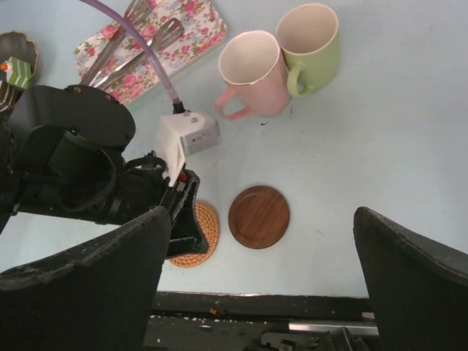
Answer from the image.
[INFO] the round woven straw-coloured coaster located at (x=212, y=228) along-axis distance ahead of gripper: 6.0 inches
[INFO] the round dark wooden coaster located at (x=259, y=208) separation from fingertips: 11.8 inches
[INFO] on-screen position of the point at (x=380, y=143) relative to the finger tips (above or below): Above
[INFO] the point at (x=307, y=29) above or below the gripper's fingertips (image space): Above
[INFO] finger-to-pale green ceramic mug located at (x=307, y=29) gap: 14.4 inches
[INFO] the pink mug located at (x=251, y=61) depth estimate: 17.1 inches
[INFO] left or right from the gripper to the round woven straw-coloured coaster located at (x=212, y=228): Left
